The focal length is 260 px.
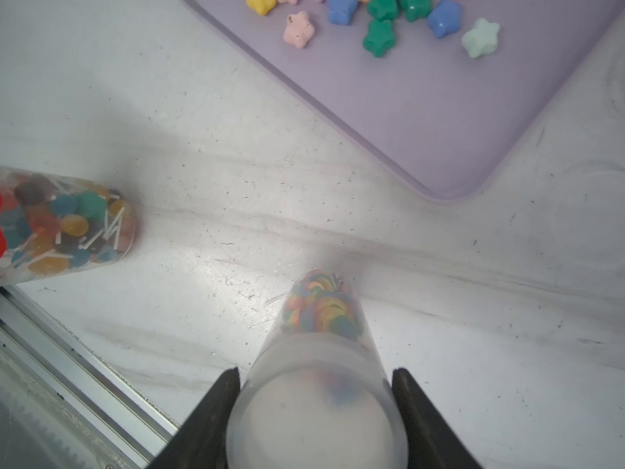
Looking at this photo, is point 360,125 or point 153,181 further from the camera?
point 153,181

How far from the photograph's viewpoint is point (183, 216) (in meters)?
0.243

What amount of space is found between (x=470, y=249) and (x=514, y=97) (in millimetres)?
109

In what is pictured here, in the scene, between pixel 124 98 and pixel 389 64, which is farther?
pixel 124 98

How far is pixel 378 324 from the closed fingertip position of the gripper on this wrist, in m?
0.136

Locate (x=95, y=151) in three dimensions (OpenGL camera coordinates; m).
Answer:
(-0.210, 0.075, -0.256)

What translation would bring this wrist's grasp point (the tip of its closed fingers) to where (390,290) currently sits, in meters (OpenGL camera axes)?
(0.063, 0.007, -0.121)

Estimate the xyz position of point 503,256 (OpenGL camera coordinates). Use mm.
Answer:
(148, -16, -201)

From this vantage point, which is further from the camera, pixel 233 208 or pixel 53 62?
pixel 53 62

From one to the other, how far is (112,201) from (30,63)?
0.178 m

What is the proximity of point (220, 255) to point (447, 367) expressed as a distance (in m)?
0.212

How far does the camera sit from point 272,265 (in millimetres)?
231

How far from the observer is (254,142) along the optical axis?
229 mm

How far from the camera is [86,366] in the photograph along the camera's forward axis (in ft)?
0.883

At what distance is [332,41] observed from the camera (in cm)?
21.2

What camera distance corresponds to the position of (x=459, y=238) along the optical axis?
0.675ft

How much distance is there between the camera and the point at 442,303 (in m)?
0.210

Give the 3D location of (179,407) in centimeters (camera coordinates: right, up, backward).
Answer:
(-12.8, -15.4, -25.2)

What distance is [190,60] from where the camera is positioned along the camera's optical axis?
235 mm

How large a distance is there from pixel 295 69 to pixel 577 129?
8.56 inches

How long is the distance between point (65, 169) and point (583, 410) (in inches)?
19.42

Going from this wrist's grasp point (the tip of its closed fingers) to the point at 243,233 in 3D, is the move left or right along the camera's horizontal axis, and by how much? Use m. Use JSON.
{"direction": "left", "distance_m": 0.063}

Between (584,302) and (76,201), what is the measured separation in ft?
1.270

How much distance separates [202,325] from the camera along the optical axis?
0.802ft

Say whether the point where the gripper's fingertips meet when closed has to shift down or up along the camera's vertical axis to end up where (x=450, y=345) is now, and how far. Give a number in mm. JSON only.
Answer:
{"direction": "down", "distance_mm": 33}
